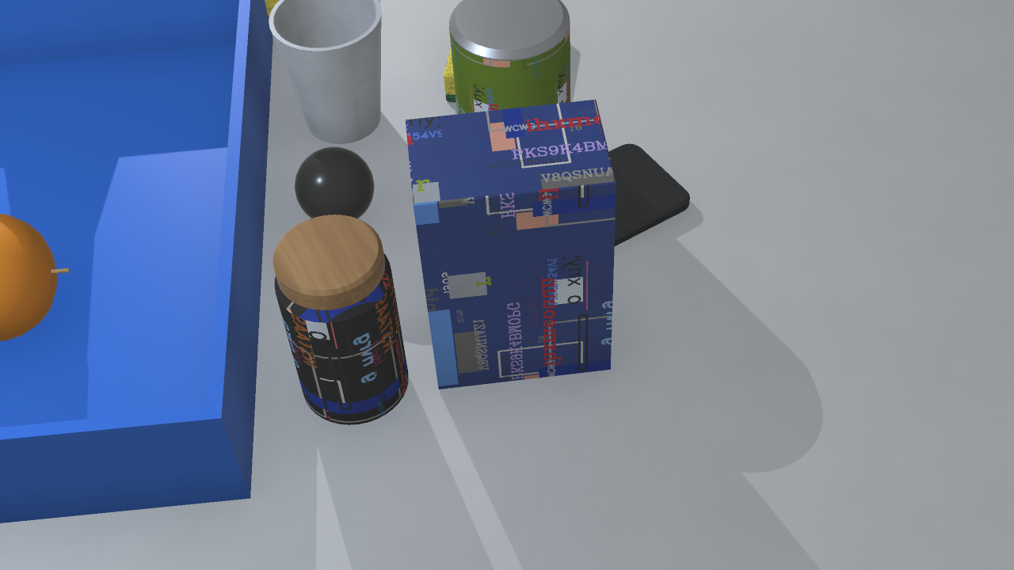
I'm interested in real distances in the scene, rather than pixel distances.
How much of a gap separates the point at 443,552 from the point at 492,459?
62 millimetres

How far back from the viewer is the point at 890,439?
27.49 inches

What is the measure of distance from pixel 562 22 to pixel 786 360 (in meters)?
0.242

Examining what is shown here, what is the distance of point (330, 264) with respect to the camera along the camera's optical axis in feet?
2.113

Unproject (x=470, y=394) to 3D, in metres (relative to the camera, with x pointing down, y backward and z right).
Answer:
(0.063, -0.730, -0.021)

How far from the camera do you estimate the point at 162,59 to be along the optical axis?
93.7cm

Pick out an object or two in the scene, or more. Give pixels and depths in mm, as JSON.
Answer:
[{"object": "jar", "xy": [341, 318], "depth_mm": 645}, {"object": "ball", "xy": [334, 184], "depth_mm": 786}]

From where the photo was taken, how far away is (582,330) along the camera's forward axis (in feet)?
2.319

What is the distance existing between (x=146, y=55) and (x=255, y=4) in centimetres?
11.3

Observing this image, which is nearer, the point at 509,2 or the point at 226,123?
the point at 509,2

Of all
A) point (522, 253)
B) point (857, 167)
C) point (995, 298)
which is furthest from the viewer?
point (857, 167)

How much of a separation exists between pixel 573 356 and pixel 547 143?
138 millimetres

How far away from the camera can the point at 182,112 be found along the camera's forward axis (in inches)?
35.33

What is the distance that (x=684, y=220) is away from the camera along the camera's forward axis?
0.813 m

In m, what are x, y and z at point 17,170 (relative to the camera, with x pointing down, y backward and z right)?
(-0.077, -0.865, -0.331)

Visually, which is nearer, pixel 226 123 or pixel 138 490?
pixel 138 490

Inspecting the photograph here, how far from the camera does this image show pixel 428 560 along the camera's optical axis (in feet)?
2.170

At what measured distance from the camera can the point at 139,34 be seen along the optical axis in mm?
931
